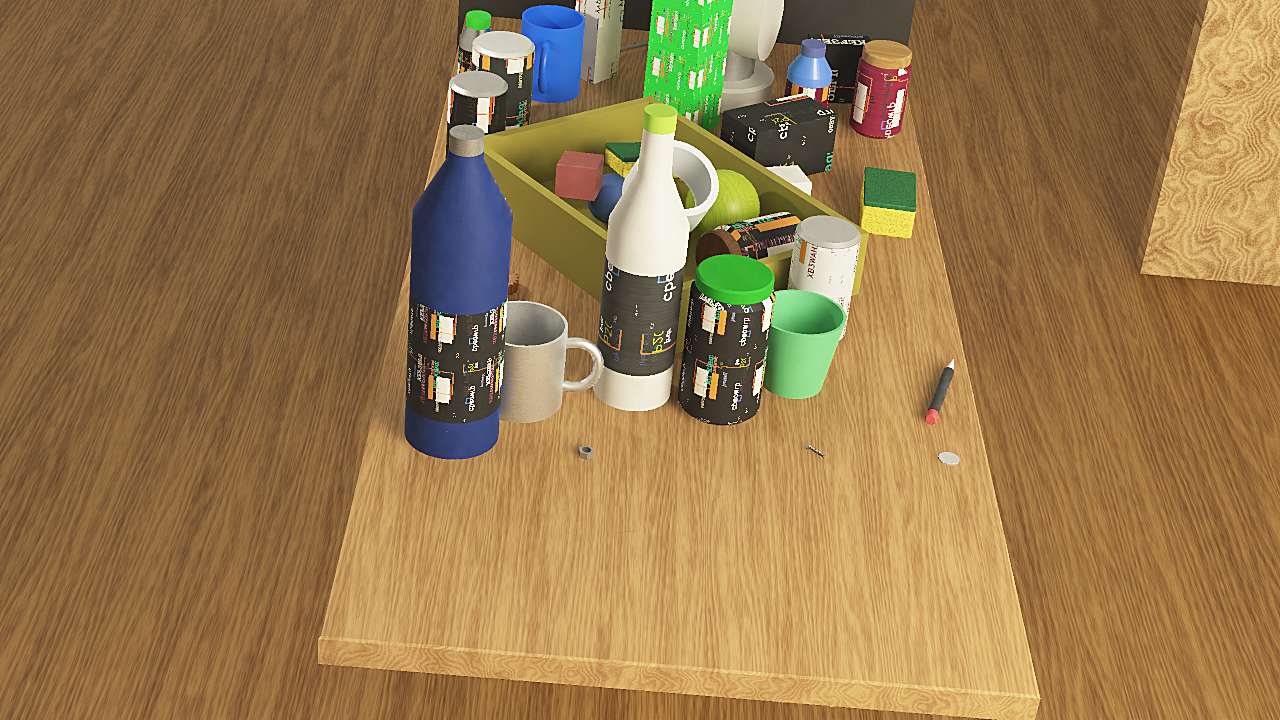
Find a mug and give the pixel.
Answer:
(555, 51)

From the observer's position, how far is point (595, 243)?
7.017ft

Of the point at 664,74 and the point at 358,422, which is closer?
the point at 664,74

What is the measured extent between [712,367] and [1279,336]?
6.859ft

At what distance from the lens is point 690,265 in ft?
7.352

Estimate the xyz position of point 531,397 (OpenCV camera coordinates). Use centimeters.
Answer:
(-10.2, 3.5, 194.2)

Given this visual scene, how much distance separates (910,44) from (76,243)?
6.653 feet

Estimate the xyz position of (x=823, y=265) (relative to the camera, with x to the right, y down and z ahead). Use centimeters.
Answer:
(18.4, -9.5, 207.0)

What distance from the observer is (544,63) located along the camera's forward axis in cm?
250.3

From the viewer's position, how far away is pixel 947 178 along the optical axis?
13.641 feet

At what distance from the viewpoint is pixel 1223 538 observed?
3.172 metres

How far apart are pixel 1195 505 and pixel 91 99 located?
2.275m

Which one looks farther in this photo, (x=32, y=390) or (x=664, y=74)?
(x=32, y=390)

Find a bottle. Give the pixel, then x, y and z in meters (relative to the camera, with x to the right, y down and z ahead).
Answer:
(458, 305), at (-0.159, -0.048, 1.807)

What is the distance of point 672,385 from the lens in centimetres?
203.6

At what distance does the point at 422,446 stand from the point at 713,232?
0.439m

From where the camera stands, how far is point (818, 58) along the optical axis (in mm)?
2505

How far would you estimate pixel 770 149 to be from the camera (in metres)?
2.399

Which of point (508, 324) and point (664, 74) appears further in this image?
point (664, 74)
